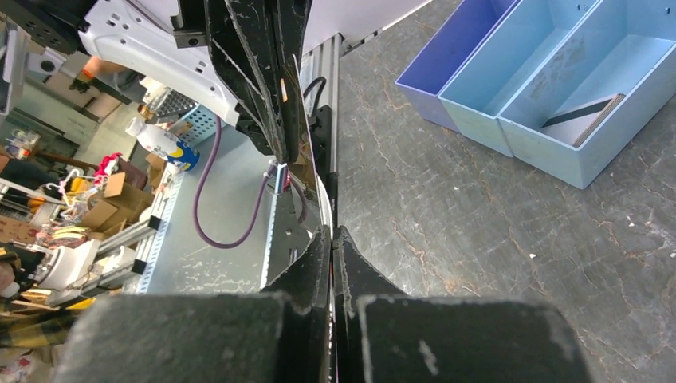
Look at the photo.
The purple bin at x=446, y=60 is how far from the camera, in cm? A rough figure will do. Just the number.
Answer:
43
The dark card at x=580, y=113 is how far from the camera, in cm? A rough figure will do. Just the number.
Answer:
32
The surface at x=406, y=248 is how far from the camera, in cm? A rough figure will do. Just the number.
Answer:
38
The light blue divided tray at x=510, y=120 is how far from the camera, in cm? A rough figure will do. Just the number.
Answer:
31
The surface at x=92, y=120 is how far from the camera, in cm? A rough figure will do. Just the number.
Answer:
478
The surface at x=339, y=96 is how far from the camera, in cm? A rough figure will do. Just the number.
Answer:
60
